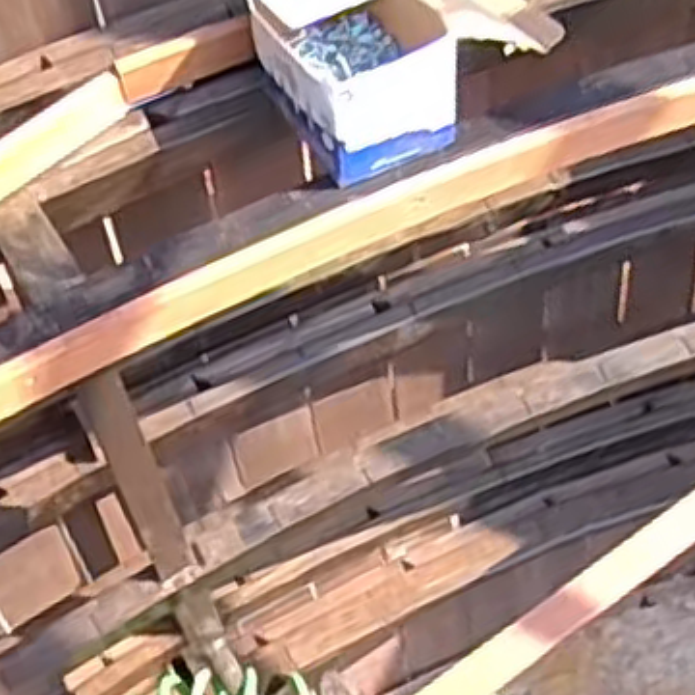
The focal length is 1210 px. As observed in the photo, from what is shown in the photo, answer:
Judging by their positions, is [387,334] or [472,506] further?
[472,506]

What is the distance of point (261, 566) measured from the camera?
47.74 inches

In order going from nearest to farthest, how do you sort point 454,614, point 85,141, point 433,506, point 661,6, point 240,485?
point 85,141, point 661,6, point 240,485, point 433,506, point 454,614

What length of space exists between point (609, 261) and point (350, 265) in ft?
0.947

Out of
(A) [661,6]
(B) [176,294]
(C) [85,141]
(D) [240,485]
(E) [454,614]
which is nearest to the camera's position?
(B) [176,294]

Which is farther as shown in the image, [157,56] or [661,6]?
[661,6]

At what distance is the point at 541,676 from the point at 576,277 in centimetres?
50.5

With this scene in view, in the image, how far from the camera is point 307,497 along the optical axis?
94.5cm

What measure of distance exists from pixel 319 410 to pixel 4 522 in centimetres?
31.9

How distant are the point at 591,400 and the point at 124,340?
45.0 cm

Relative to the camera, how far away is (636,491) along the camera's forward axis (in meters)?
1.299

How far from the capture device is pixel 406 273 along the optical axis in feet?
3.466

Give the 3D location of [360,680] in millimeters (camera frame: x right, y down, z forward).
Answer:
(14, 376, 1394)

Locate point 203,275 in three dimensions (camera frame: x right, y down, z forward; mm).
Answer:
(-87, -44, 728)

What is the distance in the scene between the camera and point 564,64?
39.46 inches

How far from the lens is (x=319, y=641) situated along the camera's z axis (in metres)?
1.200

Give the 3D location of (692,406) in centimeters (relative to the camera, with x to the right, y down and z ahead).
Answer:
(35.8, 6.1, 127.7)

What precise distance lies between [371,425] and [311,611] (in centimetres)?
21.0

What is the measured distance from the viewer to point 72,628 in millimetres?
888

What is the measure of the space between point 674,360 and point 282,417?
1.136ft

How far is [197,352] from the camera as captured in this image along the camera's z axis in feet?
3.188

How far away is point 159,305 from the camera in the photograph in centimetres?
72.1

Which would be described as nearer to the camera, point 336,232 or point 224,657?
point 336,232
